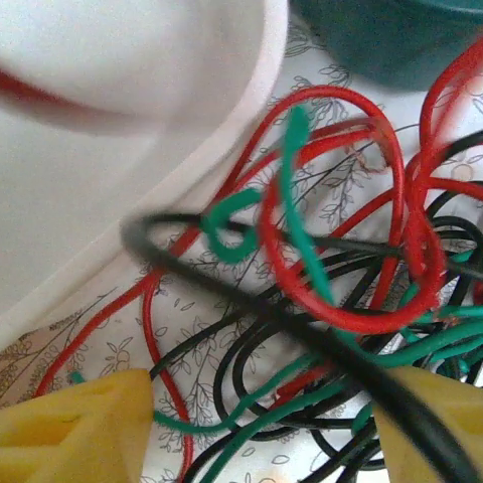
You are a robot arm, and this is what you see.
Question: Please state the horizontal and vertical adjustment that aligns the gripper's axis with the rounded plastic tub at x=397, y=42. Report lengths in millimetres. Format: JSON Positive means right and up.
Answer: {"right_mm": 40, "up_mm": 75}

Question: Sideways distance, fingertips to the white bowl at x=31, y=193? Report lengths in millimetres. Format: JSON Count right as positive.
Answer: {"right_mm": -93}

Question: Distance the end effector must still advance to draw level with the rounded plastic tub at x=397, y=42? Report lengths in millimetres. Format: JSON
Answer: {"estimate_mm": 60}

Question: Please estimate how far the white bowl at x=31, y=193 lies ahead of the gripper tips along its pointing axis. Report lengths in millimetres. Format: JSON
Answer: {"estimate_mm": 81}

